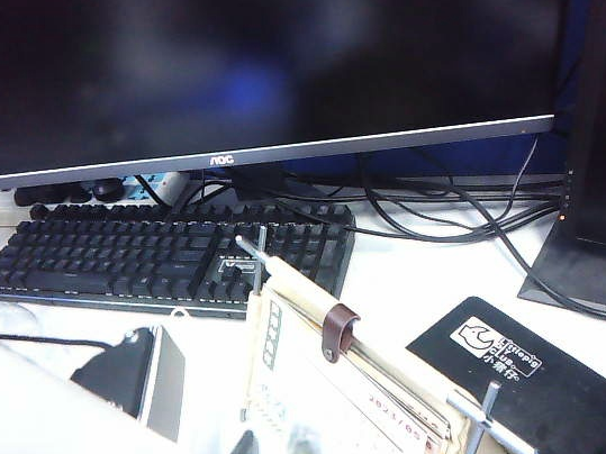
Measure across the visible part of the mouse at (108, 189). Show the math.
True size: about 4.2 cm
Endpoints: (92, 189), (124, 189)
Size in the image = 124 - 92 = 32 px
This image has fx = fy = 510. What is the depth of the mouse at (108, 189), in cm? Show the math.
Depth = focal length * true size / size in the image = 510 * 4.2 / 32 = 66.9 cm
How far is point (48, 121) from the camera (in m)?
0.49
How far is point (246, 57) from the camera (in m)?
0.43
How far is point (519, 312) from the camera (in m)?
0.48
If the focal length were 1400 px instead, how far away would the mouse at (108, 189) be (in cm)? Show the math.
Depth = focal length * true size / size in the image = 1400 * 4.2 / 32 = 183.8 cm
